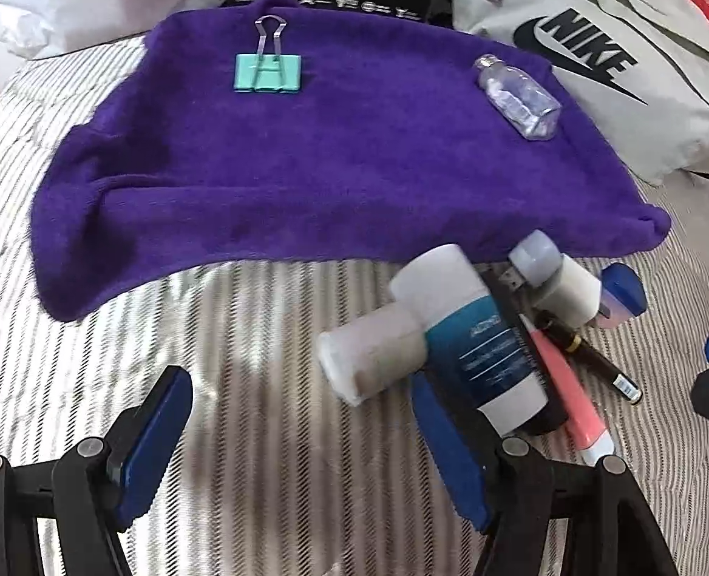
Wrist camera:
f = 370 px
ok so the spot at x=538, y=306 and the spot at x=97, y=237, which one is further away from the camera in this shot -> The spot at x=538, y=306 lies farther out.
More than 30 cm between the camera and the spot at x=272, y=215? -> no
Looking at this photo, what's the depth of the spot at x=385, y=199? -> About 14.6 cm from the camera.
Which of the spot at x=303, y=83 and the spot at x=267, y=514 is at the greater distance from the camera? -> The spot at x=303, y=83 is further.
